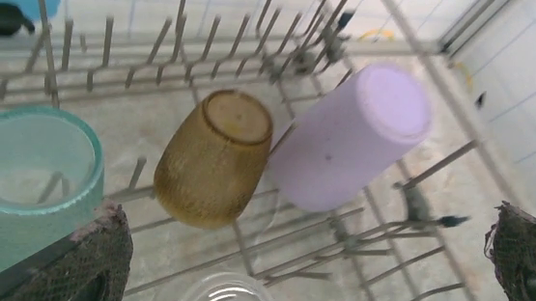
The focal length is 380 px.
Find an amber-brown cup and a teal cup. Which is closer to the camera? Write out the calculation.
Amber-brown cup: at (214, 157), depth ≈ 23.3 cm
Teal cup: at (43, 176), depth ≈ 16.8 cm
Depths: 16.8 < 23.3
Closer: teal cup
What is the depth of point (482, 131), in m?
0.558
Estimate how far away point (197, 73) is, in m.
0.404
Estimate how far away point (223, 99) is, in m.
0.251
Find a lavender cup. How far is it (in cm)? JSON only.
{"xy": [352, 138], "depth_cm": 24.5}
